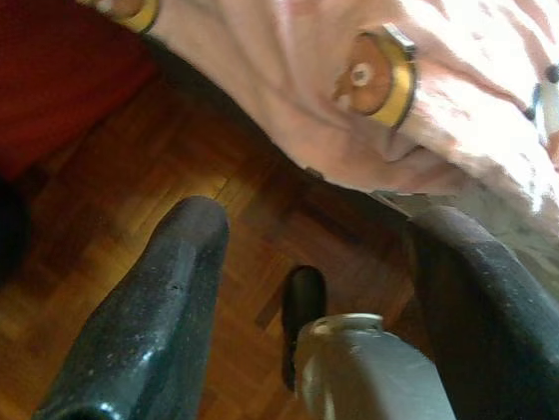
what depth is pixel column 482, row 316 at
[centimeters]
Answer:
6.6 centimeters
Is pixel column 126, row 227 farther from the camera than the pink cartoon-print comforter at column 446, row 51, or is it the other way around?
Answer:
Pixel column 126, row 227
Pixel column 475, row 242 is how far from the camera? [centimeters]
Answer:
7.5 centimeters
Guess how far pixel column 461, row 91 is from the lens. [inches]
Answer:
8.4 inches
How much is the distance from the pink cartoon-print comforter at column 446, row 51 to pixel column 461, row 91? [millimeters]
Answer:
23 millimeters
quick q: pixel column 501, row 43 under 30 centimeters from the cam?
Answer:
Yes
